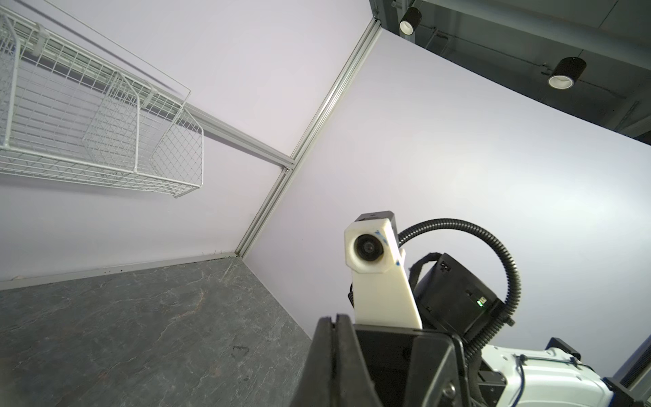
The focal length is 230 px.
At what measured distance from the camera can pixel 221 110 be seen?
0.54 meters

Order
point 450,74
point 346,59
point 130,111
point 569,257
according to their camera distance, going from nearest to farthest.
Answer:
point 130,111
point 569,257
point 450,74
point 346,59

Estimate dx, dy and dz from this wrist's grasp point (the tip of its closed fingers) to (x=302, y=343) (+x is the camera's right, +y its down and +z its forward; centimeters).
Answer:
(-8.2, 34.9, 59.0)

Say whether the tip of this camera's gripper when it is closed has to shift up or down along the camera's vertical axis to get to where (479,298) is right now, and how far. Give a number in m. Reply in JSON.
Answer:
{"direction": "down", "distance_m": 0.030}

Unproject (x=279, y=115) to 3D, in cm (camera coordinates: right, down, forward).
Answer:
(-15.4, -24.2, 69.6)

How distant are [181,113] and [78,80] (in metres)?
0.14

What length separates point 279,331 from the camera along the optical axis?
0.67 m

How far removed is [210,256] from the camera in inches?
30.22

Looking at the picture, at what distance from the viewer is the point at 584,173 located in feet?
1.93

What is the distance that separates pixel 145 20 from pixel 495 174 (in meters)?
0.84

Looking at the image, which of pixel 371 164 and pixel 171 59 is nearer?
pixel 171 59

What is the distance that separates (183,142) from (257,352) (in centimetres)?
49.9

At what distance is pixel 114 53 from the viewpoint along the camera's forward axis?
0.35 meters

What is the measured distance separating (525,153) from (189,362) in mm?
947

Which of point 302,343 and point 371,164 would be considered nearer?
point 302,343

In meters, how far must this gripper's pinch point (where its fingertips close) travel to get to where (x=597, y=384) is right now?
0.41

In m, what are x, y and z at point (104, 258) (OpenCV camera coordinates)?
(-0.508, 0.122, 0.514)

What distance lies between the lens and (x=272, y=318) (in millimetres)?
696

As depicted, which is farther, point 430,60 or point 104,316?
point 430,60

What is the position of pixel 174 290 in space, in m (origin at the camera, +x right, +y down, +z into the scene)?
(-0.391, 0.211, 0.574)

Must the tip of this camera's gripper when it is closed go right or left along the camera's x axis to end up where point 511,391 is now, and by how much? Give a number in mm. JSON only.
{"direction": "right", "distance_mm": 186}

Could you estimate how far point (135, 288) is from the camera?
0.52 meters

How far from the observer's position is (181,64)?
0.42m

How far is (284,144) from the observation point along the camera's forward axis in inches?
31.05

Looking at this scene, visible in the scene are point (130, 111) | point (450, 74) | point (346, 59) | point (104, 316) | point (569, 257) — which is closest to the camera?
point (130, 111)

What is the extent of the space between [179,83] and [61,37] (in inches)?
5.68

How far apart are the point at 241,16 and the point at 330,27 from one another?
30.1 centimetres
